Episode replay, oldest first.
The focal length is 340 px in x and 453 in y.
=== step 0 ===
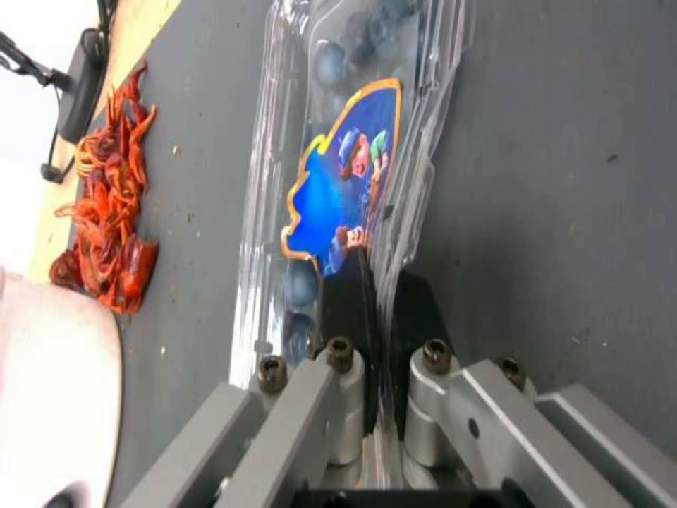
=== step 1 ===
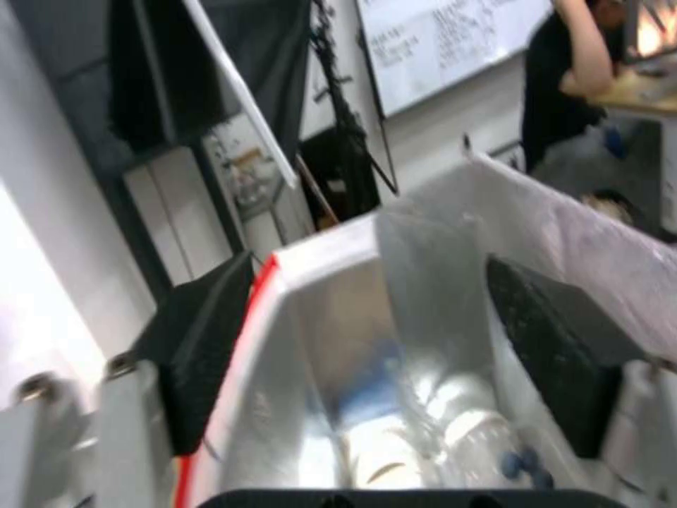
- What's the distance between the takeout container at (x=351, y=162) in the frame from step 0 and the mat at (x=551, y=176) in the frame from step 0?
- Roughly 7.5 cm.
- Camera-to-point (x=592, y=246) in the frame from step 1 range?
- Roughly 21.0 cm.
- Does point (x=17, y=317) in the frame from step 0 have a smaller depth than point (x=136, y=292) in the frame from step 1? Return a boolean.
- True
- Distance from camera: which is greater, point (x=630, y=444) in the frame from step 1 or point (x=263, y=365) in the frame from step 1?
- Point (x=263, y=365) in the frame from step 1.
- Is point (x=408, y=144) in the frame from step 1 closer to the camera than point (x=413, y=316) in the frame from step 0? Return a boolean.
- False
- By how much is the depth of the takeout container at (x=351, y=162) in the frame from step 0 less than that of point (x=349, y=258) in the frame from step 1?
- 17.9 cm.
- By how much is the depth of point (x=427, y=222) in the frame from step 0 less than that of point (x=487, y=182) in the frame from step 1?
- 16.5 cm.
